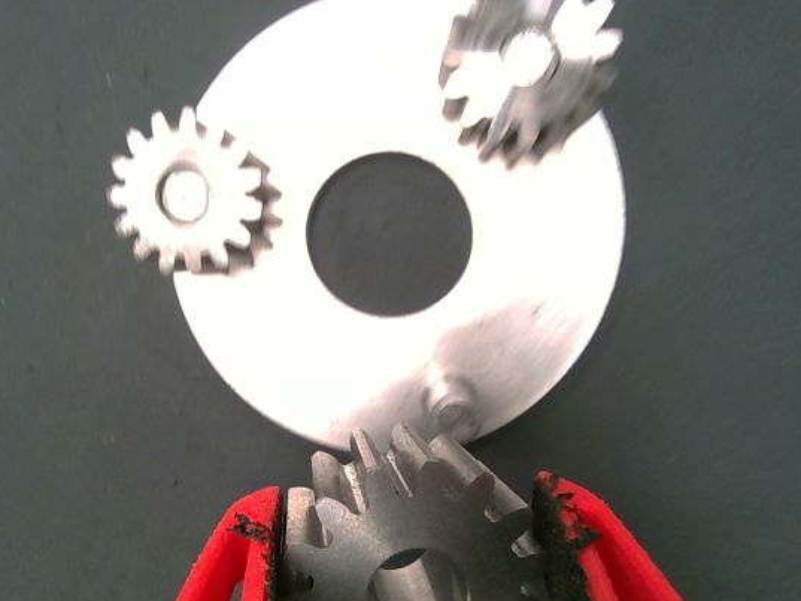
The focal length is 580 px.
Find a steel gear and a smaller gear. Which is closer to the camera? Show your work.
Steel gear: at (433, 573), depth ≈ 9.5 cm
Smaller gear: at (191, 193), depth ≈ 14.7 cm
Depths: 9.5 < 14.7
Closer: steel gear
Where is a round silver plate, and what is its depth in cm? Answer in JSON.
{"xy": [333, 87], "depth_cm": 16.5}
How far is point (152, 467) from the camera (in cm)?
19.0
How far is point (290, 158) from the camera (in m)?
0.17
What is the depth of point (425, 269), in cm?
17.6
